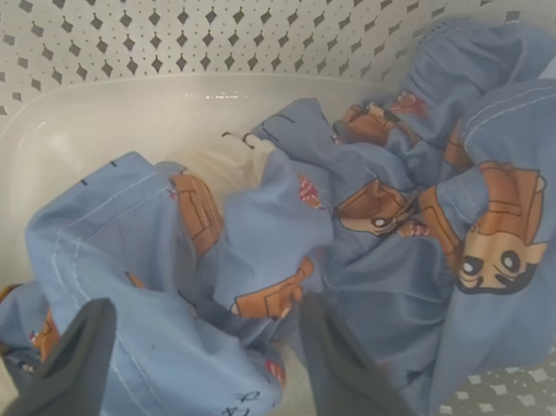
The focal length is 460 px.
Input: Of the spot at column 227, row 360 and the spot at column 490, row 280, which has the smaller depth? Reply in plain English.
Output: It looks like the spot at column 227, row 360 is nearer.
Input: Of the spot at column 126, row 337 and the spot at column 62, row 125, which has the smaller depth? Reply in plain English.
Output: It looks like the spot at column 126, row 337 is nearer.
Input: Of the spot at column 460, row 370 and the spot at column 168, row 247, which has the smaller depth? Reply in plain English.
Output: It looks like the spot at column 168, row 247 is nearer.
